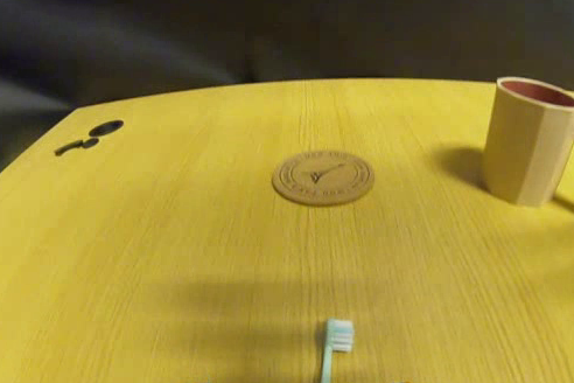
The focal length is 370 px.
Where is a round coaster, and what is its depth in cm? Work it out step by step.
Location: (324, 179)
Opposite edges: (272, 178), (372, 178)
Apparent size = 372 − 272 = 100 px
Real size ≈ 9.0 cm
Distance from the camera = focal length × real size ÷ apparent size = 370 × 9.0 ÷ 100 = 33.3 cm
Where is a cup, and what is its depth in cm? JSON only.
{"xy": [537, 126], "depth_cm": 22.9}
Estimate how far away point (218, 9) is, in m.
0.430
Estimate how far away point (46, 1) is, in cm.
35.5
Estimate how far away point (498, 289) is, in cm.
21.6
